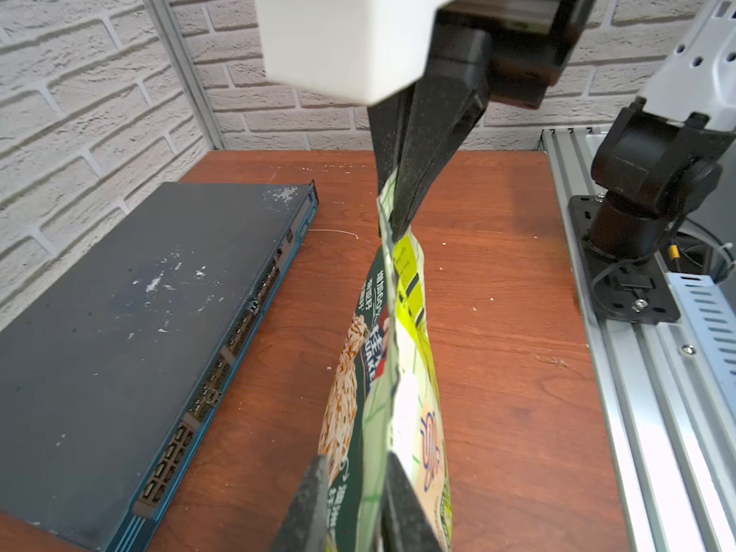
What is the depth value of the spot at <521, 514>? ~235 millimetres
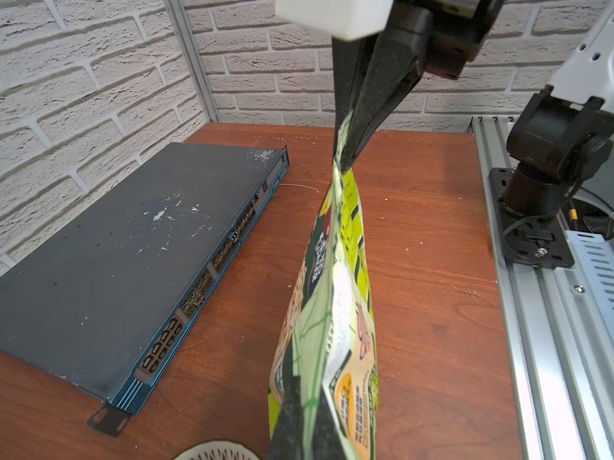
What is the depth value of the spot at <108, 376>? ~245 millimetres
